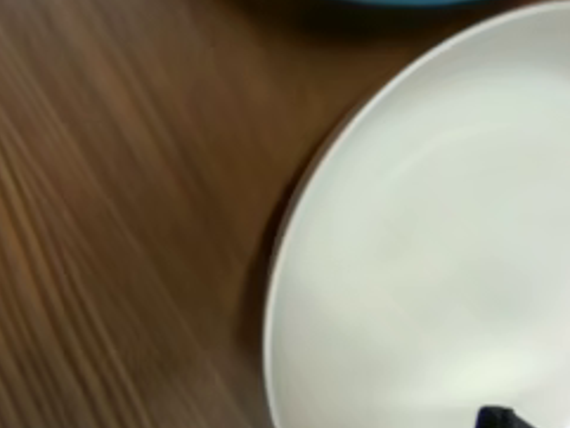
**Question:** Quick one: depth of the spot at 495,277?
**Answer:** Roughly 30.3 cm.

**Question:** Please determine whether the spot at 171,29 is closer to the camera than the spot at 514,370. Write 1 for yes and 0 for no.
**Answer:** 1

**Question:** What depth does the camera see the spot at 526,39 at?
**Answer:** The camera is 25.9 cm from the spot at 526,39.

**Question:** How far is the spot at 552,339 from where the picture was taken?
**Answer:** It's about 31.7 cm away.

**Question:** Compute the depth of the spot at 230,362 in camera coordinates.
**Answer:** That's 28.3 cm.

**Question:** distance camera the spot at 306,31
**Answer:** That's 26.0 cm.

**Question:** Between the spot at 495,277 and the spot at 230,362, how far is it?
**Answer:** ~10.6 cm

